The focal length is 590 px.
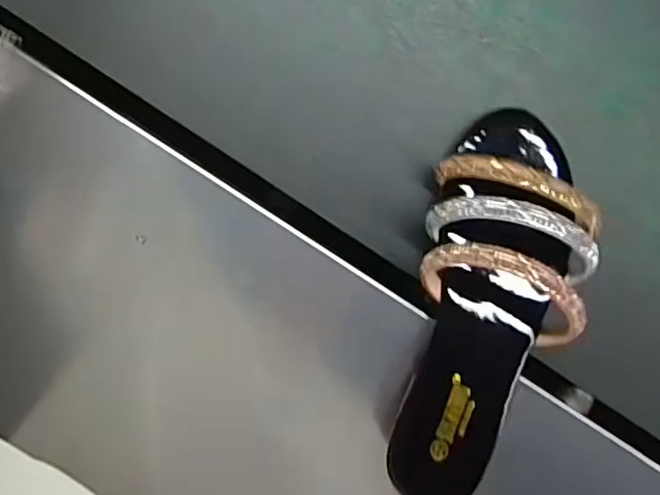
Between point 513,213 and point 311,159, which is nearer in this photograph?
point 513,213

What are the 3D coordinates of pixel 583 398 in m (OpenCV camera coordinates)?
(0.180, 0.106, 0.437)

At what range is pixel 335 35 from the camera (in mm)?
382

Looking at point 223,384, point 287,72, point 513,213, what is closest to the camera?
point 513,213

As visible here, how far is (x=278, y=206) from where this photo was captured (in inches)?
15.88

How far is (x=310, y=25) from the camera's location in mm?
381

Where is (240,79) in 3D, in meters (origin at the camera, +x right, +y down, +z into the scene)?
(-0.060, -0.113, 0.388)

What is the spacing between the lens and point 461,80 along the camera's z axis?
388mm

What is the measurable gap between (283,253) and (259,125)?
14.8cm

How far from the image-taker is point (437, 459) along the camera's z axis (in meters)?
0.367

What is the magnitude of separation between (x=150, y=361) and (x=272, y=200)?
17.1 cm

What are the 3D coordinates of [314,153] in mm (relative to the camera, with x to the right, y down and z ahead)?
(-11, -64, 398)

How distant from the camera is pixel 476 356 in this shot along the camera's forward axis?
1.235ft

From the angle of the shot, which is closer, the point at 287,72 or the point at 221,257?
the point at 287,72

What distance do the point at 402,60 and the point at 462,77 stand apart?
0.042 metres

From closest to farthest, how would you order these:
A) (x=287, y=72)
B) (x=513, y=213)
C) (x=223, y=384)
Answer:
(x=513, y=213), (x=287, y=72), (x=223, y=384)

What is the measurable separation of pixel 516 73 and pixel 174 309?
316mm

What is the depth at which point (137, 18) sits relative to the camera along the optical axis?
0.365m

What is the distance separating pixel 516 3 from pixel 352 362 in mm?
310

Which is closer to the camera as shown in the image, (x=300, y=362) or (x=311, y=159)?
(x=311, y=159)

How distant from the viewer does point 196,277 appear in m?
0.495

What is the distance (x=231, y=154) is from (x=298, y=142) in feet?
0.150

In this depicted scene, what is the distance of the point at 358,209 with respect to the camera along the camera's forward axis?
0.399 meters
